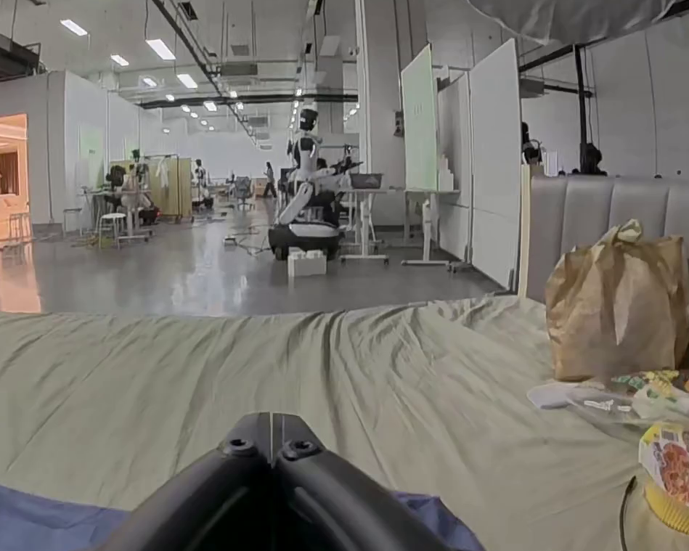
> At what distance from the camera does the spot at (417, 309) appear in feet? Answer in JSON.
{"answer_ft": 3.5}
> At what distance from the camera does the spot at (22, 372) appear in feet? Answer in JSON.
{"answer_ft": 2.0}
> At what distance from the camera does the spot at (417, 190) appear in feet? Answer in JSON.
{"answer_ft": 13.0}
